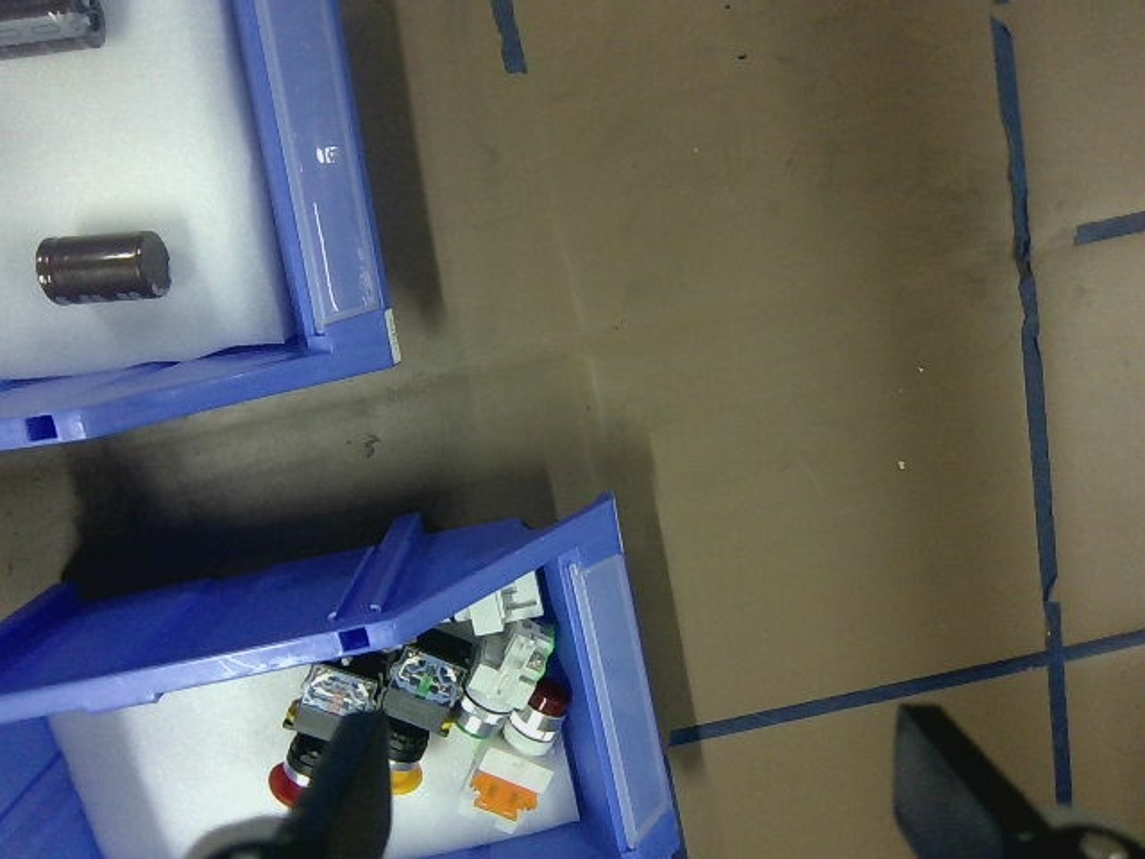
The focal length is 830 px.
Q1. How should the dark cylinder at x=120, y=267 be displaced, using the camera's left/right, up/down and forward/back directions, so that it sits where the box at x=77, y=654 is?
A1. 1.4 cm left / 16.6 cm down / 0.8 cm back

Q2. Quick one: the dark cylinder narrower than 6 cm? Return a boolean.
A2. true

